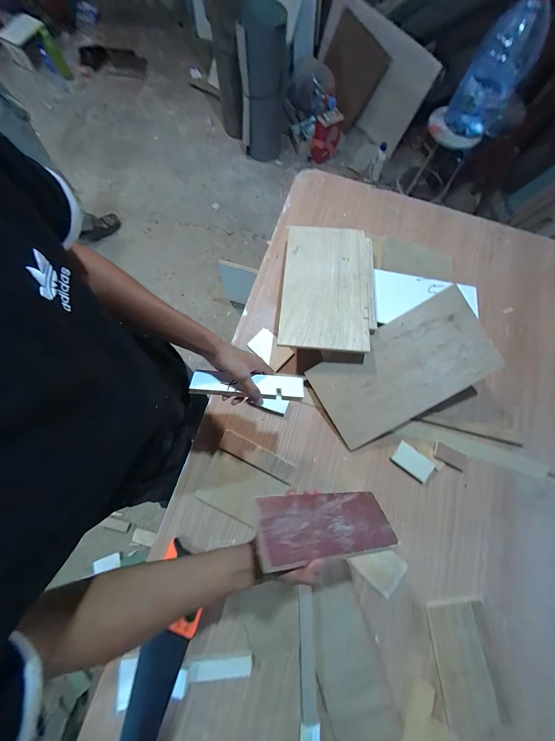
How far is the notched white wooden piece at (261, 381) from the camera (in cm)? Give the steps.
Edges: (190, 381), (303, 389)
Real span ≈ 21.1 cm
Span in the image = √((303 − 190)² + (389 − 381)²) = 113 px
Focal length ≈ 250 px
Depth = focal length × real span / span in the image = 250 × 21.1 / 113 = 46.7 cm
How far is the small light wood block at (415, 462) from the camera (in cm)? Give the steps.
Edges: (395, 450), (431, 475)
Real span ≈ 11.2 cm
Span in the image = √((431 − 395)² + (475 − 450)²) = 44 px
Depth = focal length × real span / span in the image = 250 × 11.2 / 44 = 63.6 cm
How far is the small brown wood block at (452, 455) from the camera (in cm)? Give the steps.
Edges: (433, 448), (466, 466)
Real span ≈ 9.6 cm
Span in the image = √((466 − 433)² + (466 − 448)²) = 38 px
Depth = focal length × real span / span in the image = 250 × 9.6 / 38 = 63.2 cm
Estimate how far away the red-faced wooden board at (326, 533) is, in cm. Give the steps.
Edges: (255, 544), (385, 515)
Real span ≈ 21.3 cm
Span in the image = √((385 − 255)² + (544 − 515)²) = 133 px
Depth = focal length × real span / span in the image = 250 × 21.3 / 133 = 40.0 cm
